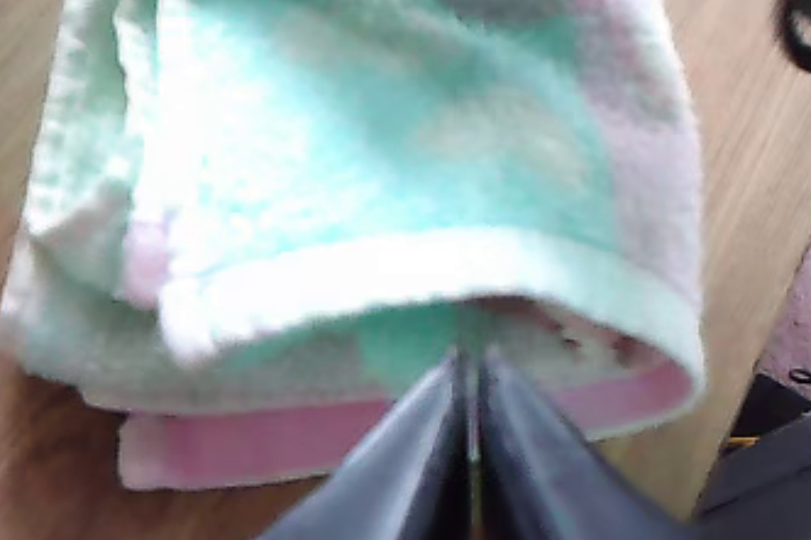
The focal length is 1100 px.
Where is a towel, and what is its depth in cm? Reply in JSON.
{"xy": [372, 152], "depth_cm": 18.4}
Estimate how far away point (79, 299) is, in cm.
18.8
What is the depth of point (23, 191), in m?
0.219
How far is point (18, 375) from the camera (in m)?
0.207
